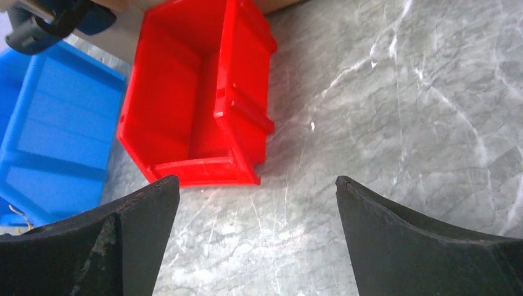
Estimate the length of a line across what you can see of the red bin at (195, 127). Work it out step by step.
Actual size ≈ 12.9 cm
Opposite edges: (128, 89), (267, 94)
Size in the image = √((267 − 128)² + (94 − 89)²) = 139 px
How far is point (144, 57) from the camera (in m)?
0.260
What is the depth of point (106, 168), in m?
0.366
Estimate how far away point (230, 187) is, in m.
0.258
